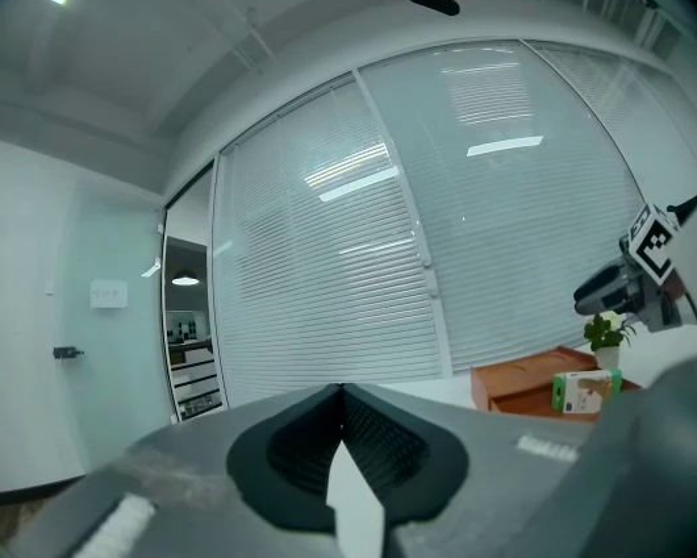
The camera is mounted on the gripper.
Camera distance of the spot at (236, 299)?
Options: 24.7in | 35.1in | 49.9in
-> 35.1in
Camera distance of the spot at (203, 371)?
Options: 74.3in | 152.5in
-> 152.5in
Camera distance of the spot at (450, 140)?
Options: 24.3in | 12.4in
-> 24.3in
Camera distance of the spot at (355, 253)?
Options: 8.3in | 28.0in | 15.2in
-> 28.0in
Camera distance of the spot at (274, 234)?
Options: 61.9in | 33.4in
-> 33.4in
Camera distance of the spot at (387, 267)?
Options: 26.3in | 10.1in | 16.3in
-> 26.3in
